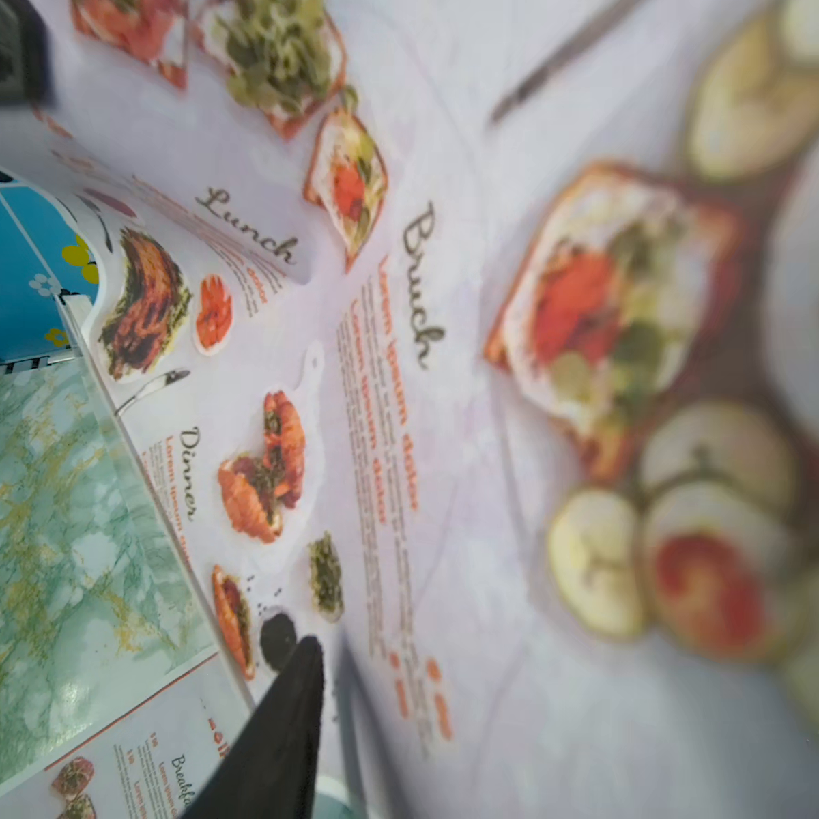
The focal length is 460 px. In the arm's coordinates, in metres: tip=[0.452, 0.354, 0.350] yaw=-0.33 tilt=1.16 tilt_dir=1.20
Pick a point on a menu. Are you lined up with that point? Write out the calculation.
Menu: at (492, 396)
Where the gripper would land if it went straight down: (400, 661)
Gap right in the image ≈ 0.008 m
Gap up in the image ≈ 0.022 m
Image right, in the arm's axes = (cos(yaw), sin(yaw)) = (cos(-0.33), sin(-0.33)) = (0.946, -0.324)
Image up, in the arm's axes = (-sin(yaw), cos(yaw)) = (0.324, 0.946)
Move = gap right × image right + gap up × image up = 0.008 × (0.946, -0.324) + 0.022 × (0.324, 0.946) = (0.015, 0.018) m
New position = tip + move = (0.452, 0.354) + (0.015, 0.018) = (0.467, 0.372) m
Distance to move = √(0.015² + 0.018²) = 0.023 m
Lined up (within 0.02 m)? 0.023 ≥ 0.02, so no
